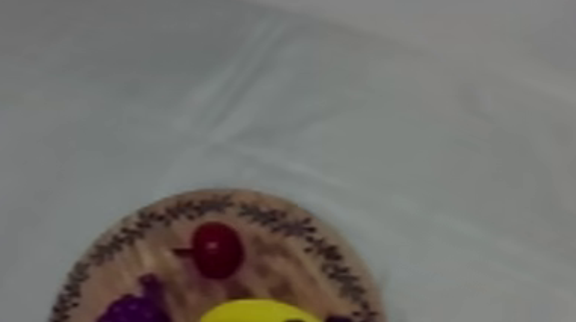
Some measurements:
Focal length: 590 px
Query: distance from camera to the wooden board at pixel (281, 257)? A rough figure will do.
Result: That's 52 cm.
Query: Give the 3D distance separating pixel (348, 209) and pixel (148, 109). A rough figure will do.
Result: Best guess: 26 cm.
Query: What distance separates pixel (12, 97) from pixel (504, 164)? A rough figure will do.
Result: Straight line: 59 cm.
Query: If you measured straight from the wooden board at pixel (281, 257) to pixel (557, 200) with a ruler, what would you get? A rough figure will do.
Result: Just about 27 cm.
